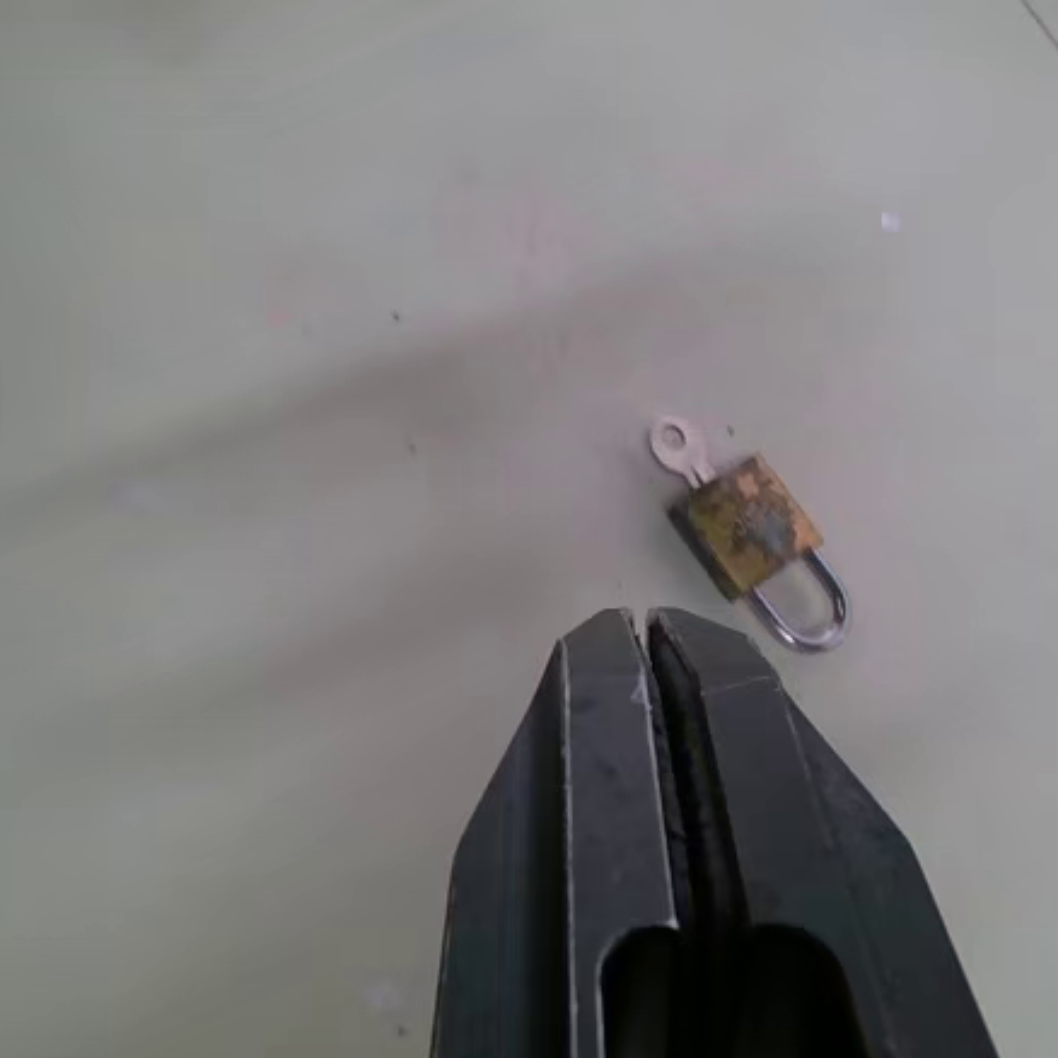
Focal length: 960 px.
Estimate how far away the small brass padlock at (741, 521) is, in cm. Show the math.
Real size ~ 5.7 cm
Edge pixels: (664, 419), (835, 647)
Size in the image = sqrt((835 - 664)**2 + (647 - 419)**2) = 285 px
Depth = focal length * real size / size in the image = 960 * 5.7 / 285 = 19.2 cm
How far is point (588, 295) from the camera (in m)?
0.201
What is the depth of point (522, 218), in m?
0.204
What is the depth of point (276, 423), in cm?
17.5
